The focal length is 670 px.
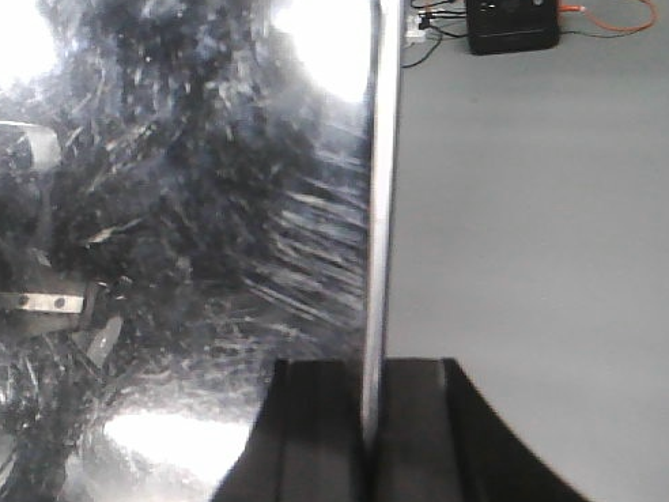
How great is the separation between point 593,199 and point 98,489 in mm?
1067

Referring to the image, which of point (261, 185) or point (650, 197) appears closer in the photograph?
point (261, 185)

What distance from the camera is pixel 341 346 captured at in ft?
0.46

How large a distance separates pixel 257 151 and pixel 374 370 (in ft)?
0.21

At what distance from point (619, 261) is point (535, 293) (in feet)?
0.49

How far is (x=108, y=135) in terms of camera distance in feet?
0.56

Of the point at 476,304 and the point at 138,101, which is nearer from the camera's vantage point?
the point at 138,101

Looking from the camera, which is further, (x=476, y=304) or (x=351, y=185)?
(x=476, y=304)

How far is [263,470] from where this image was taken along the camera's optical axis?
0.09 m

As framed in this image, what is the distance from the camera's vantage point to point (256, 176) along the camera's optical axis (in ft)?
0.51

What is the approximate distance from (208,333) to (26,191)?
0.218 feet

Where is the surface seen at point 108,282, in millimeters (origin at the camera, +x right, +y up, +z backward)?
(-60, -8, -182)

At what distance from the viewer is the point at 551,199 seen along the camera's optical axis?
1.13 metres

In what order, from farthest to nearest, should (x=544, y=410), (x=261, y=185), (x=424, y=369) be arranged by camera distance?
(x=544, y=410)
(x=261, y=185)
(x=424, y=369)

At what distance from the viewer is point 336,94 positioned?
0.14 meters

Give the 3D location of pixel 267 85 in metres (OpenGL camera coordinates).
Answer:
(-0.015, 0.037, -0.151)

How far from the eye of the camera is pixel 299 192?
0.481 ft

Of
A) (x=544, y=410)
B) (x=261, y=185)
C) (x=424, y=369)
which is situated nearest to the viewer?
(x=424, y=369)

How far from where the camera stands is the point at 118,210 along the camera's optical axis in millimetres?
175

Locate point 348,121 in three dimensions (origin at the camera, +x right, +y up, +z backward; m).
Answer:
(0.003, 0.027, -0.141)

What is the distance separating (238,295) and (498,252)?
3.296 feet

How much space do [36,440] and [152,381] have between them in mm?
48

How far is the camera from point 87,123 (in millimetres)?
173
